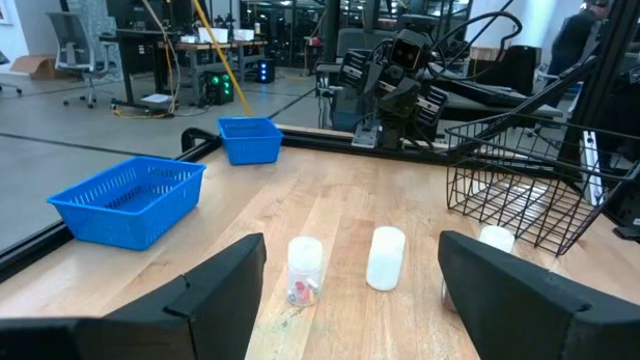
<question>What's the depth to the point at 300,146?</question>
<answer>about 77.3 cm</answer>
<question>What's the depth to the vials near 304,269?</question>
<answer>about 30.4 cm</answer>
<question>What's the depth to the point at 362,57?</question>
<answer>about 55.4 cm</answer>
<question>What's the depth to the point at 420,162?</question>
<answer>about 73.0 cm</answer>
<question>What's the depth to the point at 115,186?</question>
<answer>about 44.7 cm</answer>
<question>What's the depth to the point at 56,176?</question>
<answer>about 248.2 cm</answer>
